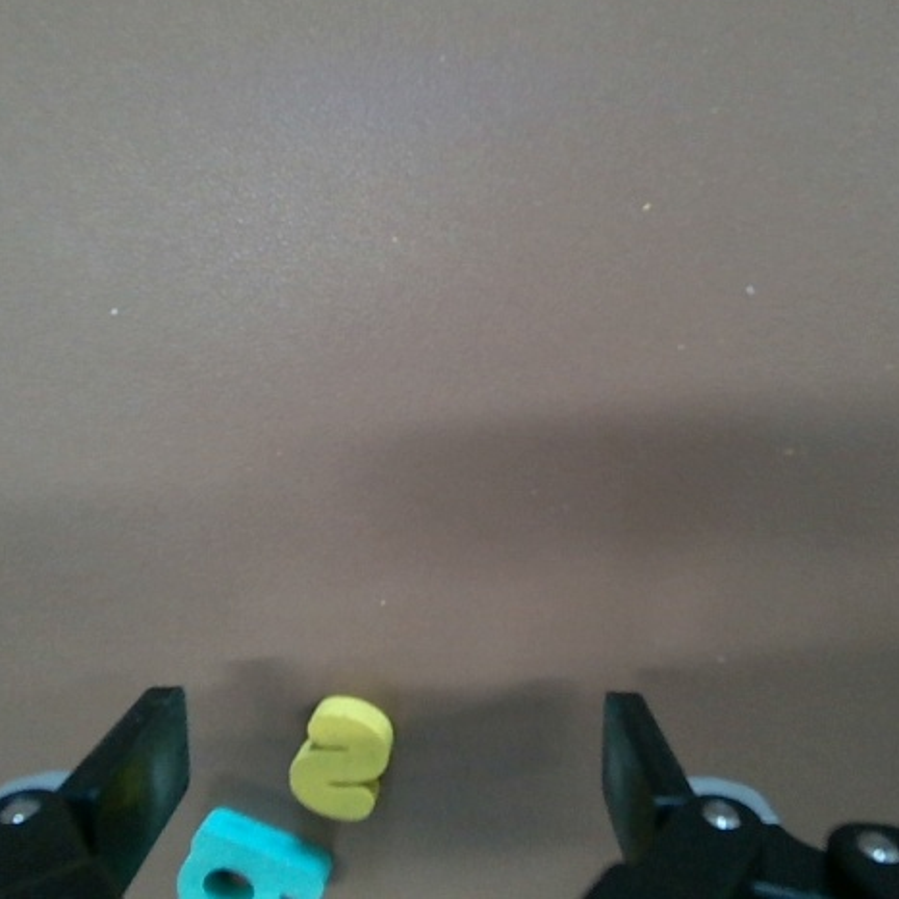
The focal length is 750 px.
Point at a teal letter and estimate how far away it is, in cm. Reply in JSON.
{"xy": [253, 861], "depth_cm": 16.7}
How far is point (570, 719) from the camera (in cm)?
16.5
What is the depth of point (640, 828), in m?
0.121
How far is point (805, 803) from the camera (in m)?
0.163
